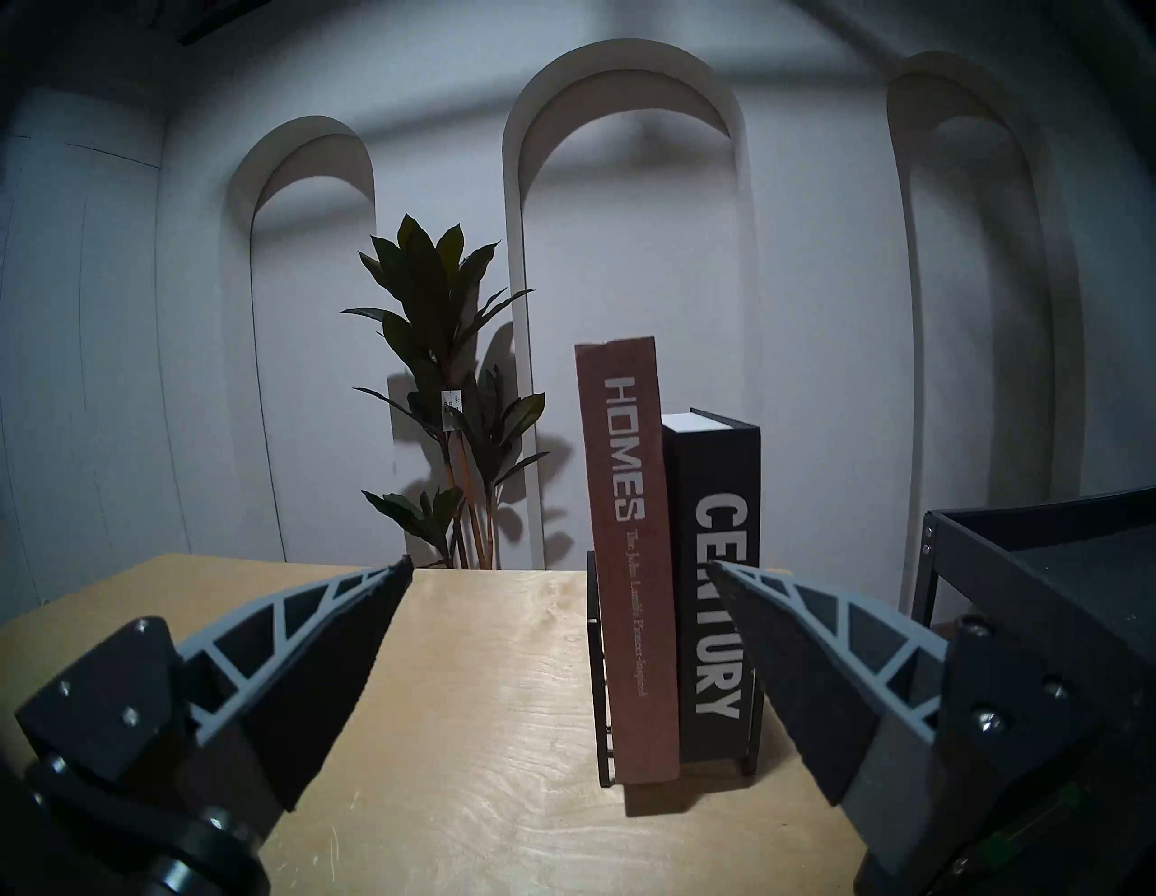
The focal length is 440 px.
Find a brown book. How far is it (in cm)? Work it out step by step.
Location: (616, 371)
Edge pixels: (596, 564), (670, 557)
Size in the image = sqrt((670 - 596)^2 + (564 - 557)^2) = 74 px
Actual size: about 4.0 cm
Depth = focal length * actual size / size in the image = 440 * 4.0 / 74 = 23.8 cm
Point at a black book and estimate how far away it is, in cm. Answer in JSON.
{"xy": [708, 449], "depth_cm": 23.3}
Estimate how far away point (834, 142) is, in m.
1.210
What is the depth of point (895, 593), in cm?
137.2
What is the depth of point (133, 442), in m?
1.603
